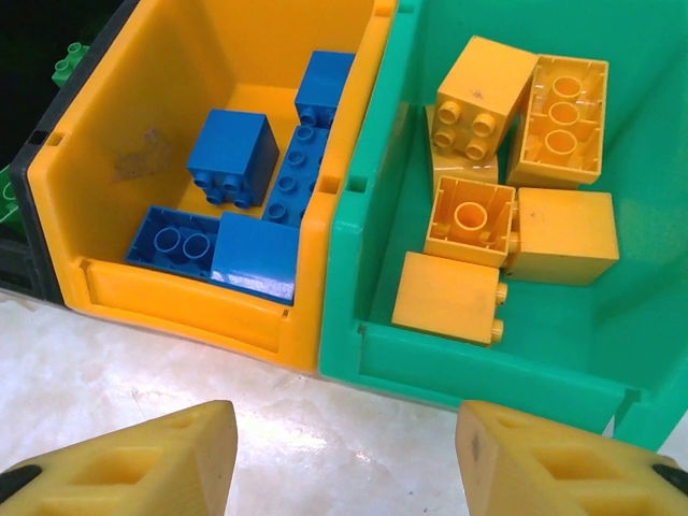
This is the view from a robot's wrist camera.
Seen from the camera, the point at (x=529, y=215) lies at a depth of 180 mm.
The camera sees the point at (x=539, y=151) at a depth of 183 mm.
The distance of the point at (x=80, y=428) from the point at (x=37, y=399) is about 30 mm.
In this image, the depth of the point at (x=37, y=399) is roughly 208 mm.
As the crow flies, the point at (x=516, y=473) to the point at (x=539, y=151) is 155 mm.
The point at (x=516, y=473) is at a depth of 64 mm.
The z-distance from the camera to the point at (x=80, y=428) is 200 mm.
